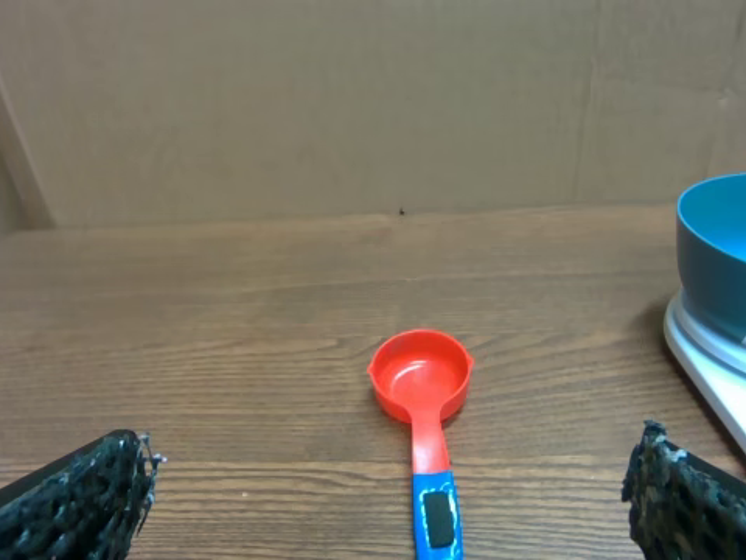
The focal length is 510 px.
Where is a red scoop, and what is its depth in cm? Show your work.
Location: (420, 364)
Endpoints: (376, 391), (458, 409)
Apparent span = sqrt((458 - 376)^2 + (409 - 391)^2) = 84 px
Actual span ≈ 5.3 cm
Distance = focal length * actual span / apparent span = 510 * 5.3 / 84 = 32.2 cm
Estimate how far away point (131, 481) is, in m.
0.092
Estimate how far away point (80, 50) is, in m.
0.542
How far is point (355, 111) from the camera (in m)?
0.561
